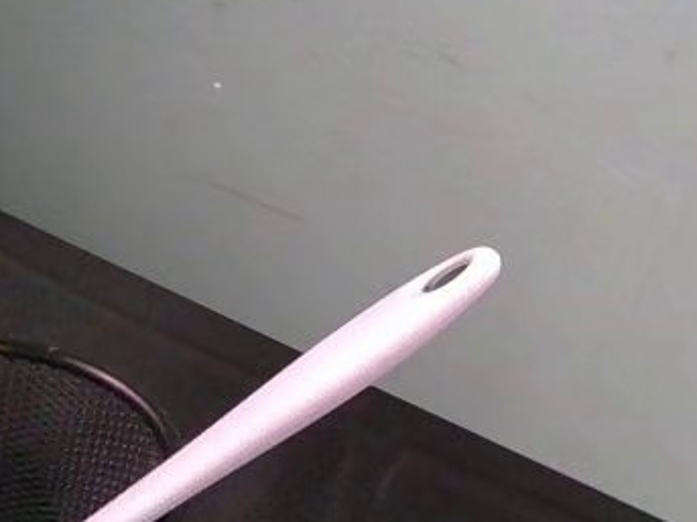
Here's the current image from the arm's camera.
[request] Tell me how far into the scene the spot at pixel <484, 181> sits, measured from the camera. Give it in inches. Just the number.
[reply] 27.5
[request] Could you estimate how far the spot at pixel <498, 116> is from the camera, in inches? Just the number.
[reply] 26.7
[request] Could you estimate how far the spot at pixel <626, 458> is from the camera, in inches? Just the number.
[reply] 29.0
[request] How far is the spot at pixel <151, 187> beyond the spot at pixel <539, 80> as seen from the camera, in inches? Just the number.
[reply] 5.5
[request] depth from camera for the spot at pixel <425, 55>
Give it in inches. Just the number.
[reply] 26.8
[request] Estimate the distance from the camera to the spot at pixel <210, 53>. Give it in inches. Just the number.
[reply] 29.1
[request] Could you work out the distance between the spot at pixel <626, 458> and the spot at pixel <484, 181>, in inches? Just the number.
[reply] 11.5
